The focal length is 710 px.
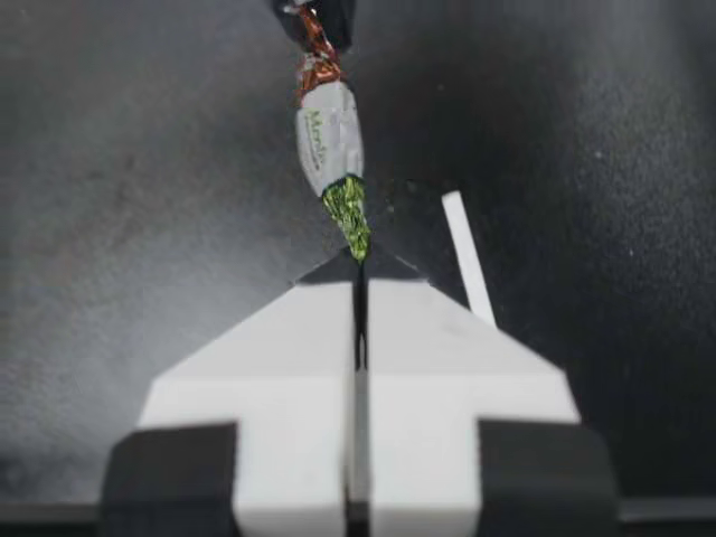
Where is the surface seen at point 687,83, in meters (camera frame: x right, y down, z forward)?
(0.150, -0.088, 0.320)

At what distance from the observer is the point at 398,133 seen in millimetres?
343

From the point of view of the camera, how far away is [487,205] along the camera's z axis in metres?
0.324

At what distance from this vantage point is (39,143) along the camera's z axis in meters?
0.397

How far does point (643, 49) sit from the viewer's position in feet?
1.083

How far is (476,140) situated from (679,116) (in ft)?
0.293

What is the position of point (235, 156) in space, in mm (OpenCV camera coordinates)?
(-60, -62, 360)

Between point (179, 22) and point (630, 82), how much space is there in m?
0.240

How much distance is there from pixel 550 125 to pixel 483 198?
0.153 feet

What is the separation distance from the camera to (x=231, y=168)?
0.359 m

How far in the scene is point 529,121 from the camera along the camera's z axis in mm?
332

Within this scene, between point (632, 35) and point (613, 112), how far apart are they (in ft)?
0.137

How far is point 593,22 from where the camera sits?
34.0cm

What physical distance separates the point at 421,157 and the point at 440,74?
0.045 m

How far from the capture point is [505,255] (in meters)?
0.314

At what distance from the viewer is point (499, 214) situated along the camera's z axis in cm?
32.1

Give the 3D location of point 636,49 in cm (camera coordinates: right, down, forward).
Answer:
(13.1, -10.7, 33.1)

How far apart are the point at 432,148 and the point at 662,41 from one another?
0.116 meters
